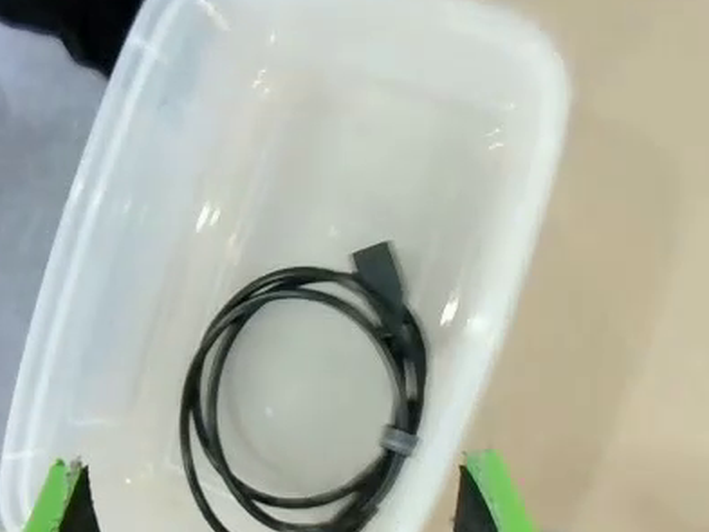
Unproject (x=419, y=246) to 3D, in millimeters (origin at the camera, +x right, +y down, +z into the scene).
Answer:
(38, -12, 376)

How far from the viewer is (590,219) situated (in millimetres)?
365

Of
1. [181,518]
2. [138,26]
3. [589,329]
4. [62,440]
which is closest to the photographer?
[138,26]

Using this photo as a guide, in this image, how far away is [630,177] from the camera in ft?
1.185

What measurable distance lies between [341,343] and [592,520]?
0.186 m

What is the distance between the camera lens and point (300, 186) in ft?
1.285

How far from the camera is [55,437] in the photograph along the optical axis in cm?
33.0

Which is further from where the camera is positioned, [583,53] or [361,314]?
[583,53]

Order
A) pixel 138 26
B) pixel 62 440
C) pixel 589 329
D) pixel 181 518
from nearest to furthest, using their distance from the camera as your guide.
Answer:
pixel 138 26 < pixel 62 440 < pixel 589 329 < pixel 181 518

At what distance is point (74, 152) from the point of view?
146.6 centimetres

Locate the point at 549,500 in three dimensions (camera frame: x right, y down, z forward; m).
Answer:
(0.118, 0.136, 0.360)

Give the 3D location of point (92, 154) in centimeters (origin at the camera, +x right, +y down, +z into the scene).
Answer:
(-12.8, -5.7, 30.3)

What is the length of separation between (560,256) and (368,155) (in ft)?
0.414

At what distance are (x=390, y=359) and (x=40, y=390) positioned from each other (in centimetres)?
18.6

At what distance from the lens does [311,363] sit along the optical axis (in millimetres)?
385

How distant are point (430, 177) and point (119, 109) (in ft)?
0.581

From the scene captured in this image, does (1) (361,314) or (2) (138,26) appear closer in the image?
(2) (138,26)

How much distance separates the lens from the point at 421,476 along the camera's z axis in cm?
27.3

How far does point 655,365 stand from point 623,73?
0.173 m

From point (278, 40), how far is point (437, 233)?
0.464ft

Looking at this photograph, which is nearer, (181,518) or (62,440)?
(62,440)

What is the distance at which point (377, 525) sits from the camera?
346 millimetres

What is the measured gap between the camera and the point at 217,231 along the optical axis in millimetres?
396
